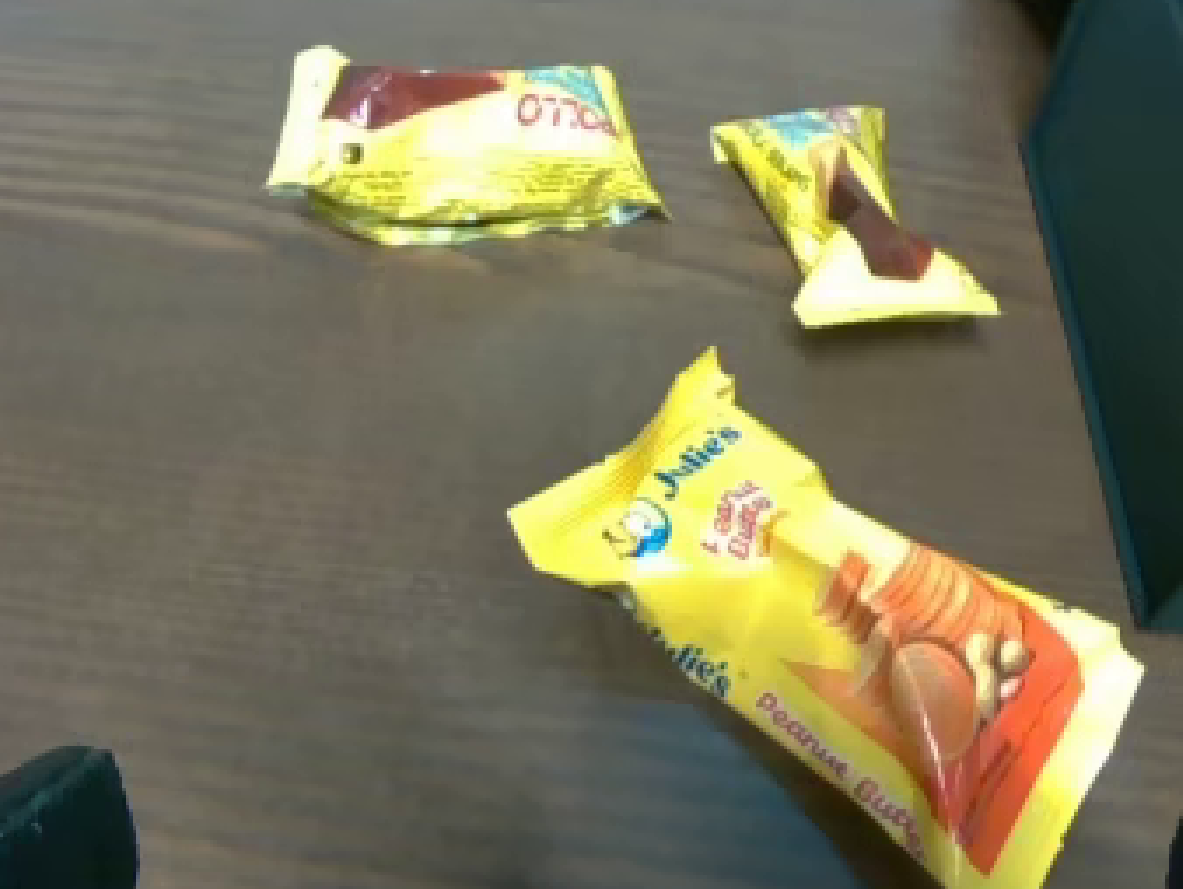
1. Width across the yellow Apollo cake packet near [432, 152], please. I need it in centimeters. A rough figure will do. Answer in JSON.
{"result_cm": 5}
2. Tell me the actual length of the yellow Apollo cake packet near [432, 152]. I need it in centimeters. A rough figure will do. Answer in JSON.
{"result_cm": 10}
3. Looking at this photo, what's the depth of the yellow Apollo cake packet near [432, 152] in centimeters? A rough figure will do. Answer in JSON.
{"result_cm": 30}
